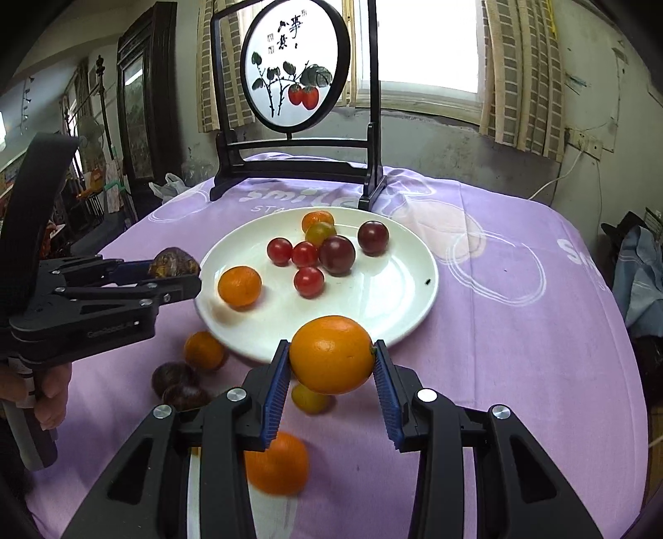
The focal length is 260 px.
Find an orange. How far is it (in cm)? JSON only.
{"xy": [332, 360], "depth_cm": 10.0}
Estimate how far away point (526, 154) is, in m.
0.69
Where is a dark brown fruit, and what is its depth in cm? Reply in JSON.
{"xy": [166, 375], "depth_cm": 17.4}
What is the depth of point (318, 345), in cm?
10.3
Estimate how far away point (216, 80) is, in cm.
37.8
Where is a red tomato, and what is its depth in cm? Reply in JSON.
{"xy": [309, 279], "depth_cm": 24.7}
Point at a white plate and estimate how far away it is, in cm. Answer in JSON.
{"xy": [388, 292], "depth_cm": 25.9}
